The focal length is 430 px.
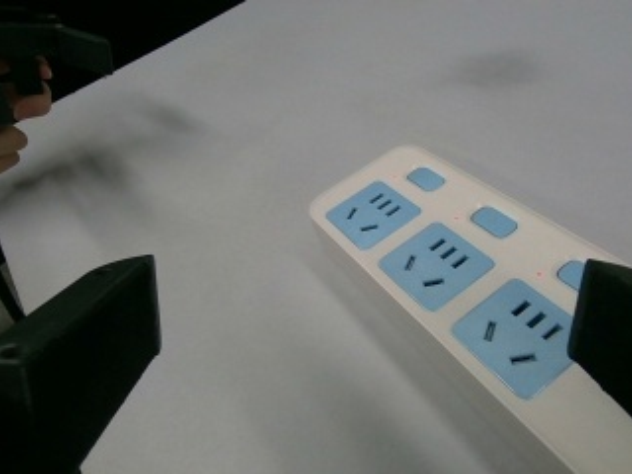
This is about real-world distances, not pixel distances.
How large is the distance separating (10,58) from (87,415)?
0.334 m

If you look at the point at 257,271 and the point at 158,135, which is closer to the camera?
the point at 257,271

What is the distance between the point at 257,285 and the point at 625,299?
0.177 meters

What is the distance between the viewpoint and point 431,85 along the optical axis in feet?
1.028

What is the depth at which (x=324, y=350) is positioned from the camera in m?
0.192

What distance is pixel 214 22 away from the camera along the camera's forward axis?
562 mm

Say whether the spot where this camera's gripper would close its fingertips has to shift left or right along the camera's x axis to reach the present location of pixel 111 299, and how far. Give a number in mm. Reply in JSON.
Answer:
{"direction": "left", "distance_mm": 46}

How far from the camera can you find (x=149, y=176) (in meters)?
0.339

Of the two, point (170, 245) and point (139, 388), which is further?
point (170, 245)

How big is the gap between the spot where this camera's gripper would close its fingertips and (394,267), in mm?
67

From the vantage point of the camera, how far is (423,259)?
0.174m

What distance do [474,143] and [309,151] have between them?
10.9 centimetres

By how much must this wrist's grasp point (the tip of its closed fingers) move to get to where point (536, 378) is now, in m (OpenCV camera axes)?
(0.058, 0.037, 0.019)

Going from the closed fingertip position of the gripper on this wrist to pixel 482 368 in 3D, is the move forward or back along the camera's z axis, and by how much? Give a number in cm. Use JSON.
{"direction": "forward", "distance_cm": 2.7}

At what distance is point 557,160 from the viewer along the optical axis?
22.9 centimetres

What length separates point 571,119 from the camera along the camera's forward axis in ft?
0.812

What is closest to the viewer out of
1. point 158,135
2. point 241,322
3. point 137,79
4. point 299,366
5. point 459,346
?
point 459,346

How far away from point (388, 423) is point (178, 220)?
0.192m

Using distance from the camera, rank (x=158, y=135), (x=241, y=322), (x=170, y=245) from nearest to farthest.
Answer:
(x=241, y=322) → (x=170, y=245) → (x=158, y=135)

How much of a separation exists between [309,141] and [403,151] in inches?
3.98

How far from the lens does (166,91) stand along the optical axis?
1.464 ft

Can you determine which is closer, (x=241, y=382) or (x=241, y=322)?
(x=241, y=382)

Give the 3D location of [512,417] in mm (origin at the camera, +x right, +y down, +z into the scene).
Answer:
(60, 55, 130)

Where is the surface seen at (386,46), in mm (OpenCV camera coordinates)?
(62, -169, 378)

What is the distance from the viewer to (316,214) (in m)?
0.211

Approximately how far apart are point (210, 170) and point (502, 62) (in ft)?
0.746

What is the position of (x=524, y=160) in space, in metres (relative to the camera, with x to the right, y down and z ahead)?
(0.115, -0.042, 0.236)
